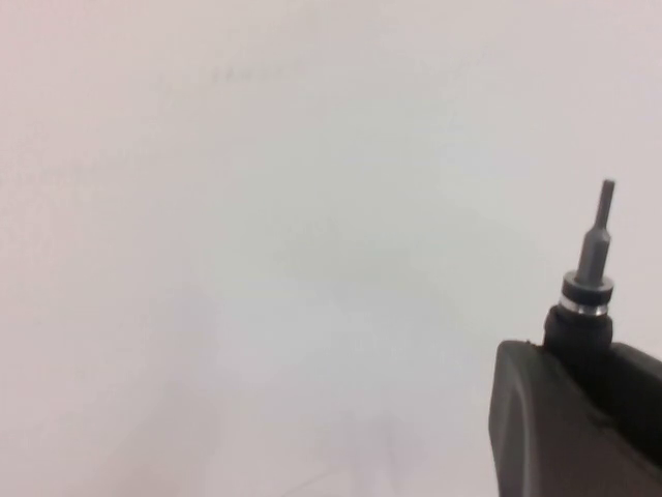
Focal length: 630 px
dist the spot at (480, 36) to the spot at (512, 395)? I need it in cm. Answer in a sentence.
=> Between the spot at (480, 36) and the spot at (512, 395), the distance is 19.6 cm.
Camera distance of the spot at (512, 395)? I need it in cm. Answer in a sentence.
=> The distance from the camera to the spot at (512, 395) is 9.8 cm.
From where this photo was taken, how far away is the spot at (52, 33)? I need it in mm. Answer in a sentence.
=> The depth of the spot at (52, 33) is 234 mm.
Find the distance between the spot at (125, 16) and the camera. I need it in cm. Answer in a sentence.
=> The spot at (125, 16) is at a depth of 23.7 cm.
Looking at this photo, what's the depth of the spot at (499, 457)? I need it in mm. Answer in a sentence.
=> Looking through the camera, the spot at (499, 457) is about 109 mm away.
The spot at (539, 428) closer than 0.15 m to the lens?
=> yes
